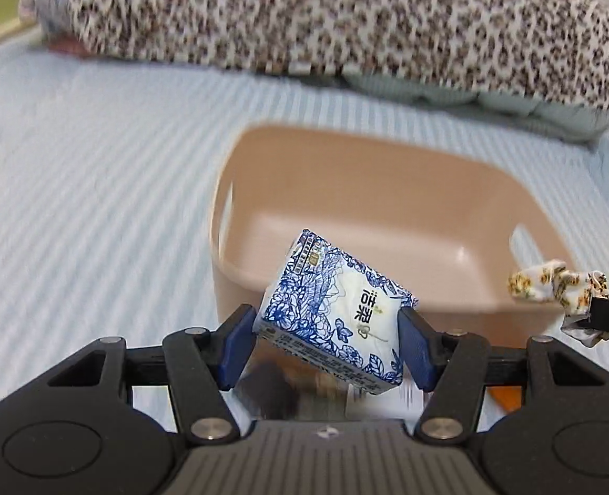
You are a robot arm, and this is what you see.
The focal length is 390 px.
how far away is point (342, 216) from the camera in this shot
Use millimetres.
417
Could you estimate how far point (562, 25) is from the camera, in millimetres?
561
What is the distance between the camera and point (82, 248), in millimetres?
341
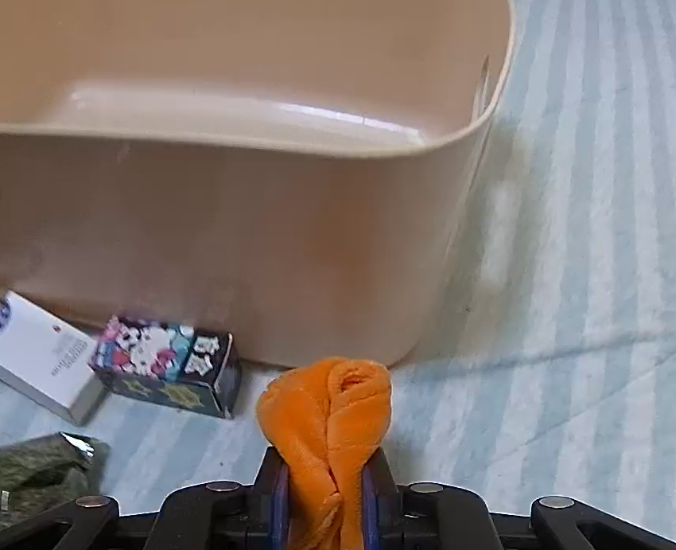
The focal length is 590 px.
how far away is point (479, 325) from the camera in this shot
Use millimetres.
231
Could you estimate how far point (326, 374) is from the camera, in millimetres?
134
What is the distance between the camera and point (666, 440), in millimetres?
194
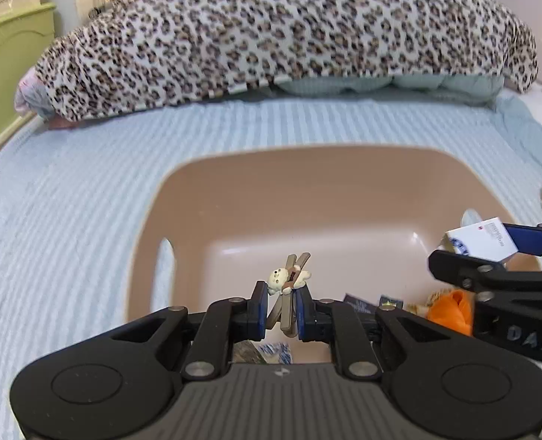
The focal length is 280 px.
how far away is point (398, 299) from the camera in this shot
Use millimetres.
252
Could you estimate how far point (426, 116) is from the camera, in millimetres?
513
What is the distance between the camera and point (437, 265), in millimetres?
121
